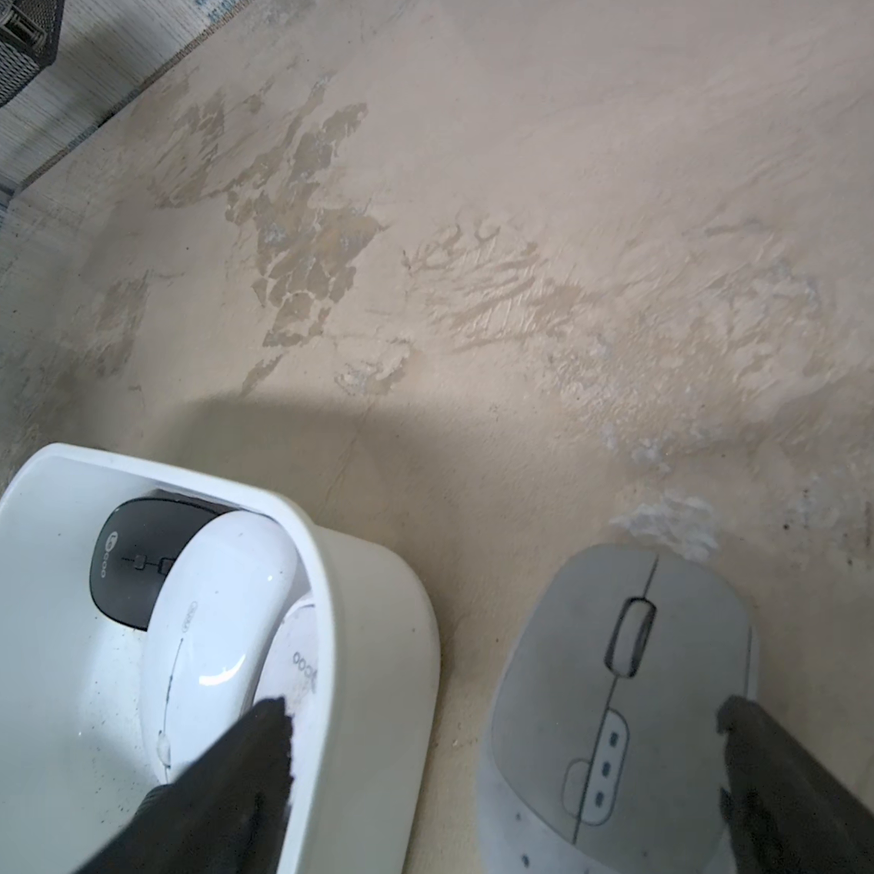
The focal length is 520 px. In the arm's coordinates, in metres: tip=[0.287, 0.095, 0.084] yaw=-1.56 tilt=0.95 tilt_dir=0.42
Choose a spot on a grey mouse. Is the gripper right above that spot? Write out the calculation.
Grey mouse: at (622, 701)
Spot straight below the gripper: (578, 719)
Offset right in the picture ≈ 0.010 m
Offset up in the picture ≈ 0.004 m
Picture right, in the arm's axes = (cos(yaw), sin(yaw)) = (cos(-1.56), sin(-1.56)) = (0.011, -1.000)
Picture up, in the arm's axes = (-sin(yaw), cos(yaw)) = (1.000, 0.011)
Move = offset right * picture right + offset up * picture up = 0.010 * (0.011, -1.000) + 0.004 * (1.000, 0.011) = (0.004, -0.010) m
Target = tip + move = (0.287, 0.095) + (0.004, -0.010) = (0.291, 0.085) m
Distance to move = sqrt(0.004^2 + (-0.010)^2) = 0.011 m
Lined up (within 0.02 m)? 0.011 < 0.02, so yes
